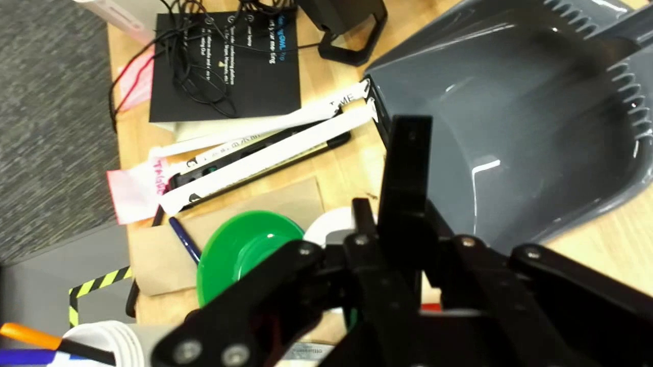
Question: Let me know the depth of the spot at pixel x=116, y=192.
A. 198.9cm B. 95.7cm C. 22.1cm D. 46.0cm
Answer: D

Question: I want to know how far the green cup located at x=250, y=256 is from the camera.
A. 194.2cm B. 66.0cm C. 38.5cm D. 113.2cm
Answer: C

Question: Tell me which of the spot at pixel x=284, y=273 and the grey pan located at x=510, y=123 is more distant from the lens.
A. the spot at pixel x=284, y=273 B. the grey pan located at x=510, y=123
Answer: B

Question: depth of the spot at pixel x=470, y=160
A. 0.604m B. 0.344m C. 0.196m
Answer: B

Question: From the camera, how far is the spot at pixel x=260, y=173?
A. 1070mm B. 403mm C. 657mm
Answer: B

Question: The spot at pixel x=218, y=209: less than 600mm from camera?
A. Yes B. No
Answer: A

